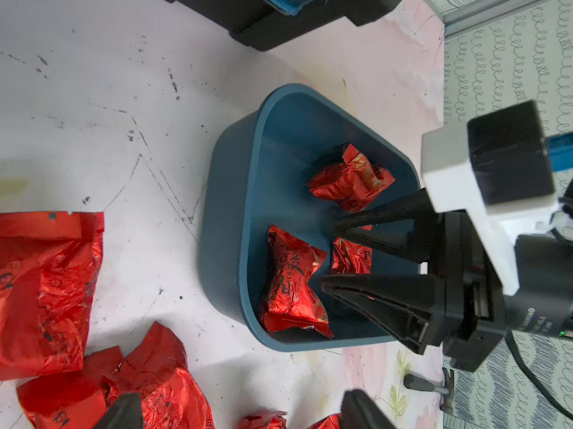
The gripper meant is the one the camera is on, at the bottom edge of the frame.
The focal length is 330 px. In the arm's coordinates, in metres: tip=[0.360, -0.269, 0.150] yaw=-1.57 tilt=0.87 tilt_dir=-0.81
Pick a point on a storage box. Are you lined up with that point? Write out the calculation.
Storage box: at (236, 223)
Where the gripper would land if lowered straight down: (95, 331)
Offset right in the image: about 0.058 m
Offset up in the image: about 0.059 m
Image right, in the arm's axes = (cos(yaw), sin(yaw)) = (cos(-1.57), sin(-1.57)) = (0.001, -1.000)
Image up, in the arm's axes = (-sin(yaw), cos(yaw)) = (1.000, 0.001)
Move = offset right * image right + offset up * image up = 0.058 * (0.001, -1.000) + 0.059 * (1.000, 0.001) = (0.059, -0.058) m
Goal = tip + move = (0.360, -0.269) + (0.059, -0.058) = (0.419, -0.327) m
Length of the move = sqrt(0.059^2 + (-0.058)^2) = 0.083 m
Lined up (within 0.02 m)? 0.083 >= 0.02, so no
